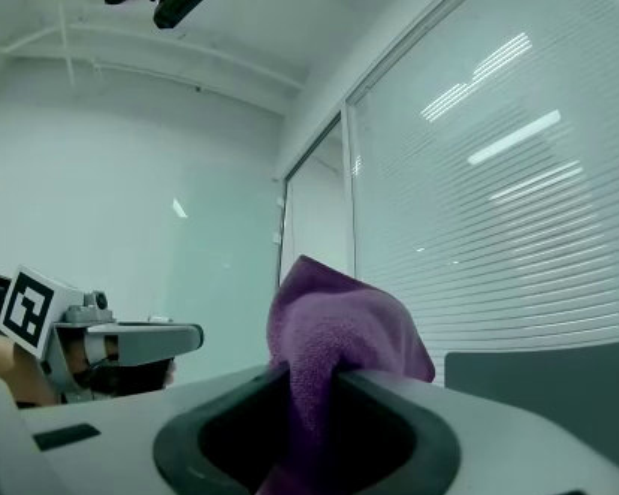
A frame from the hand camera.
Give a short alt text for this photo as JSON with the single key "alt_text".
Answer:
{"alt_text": "A gripper's view of a purple cloth between its jaws, with another device bearing a black and white marker at the left and window blinds at the right"}
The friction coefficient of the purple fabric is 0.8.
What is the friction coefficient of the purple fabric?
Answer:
The friction coefficient of the purple fabric is 0.8.
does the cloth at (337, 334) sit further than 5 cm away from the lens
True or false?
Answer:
true
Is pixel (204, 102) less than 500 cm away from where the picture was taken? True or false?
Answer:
true
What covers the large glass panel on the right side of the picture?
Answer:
Horizontal window blinds
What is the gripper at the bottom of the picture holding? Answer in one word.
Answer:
Cloth
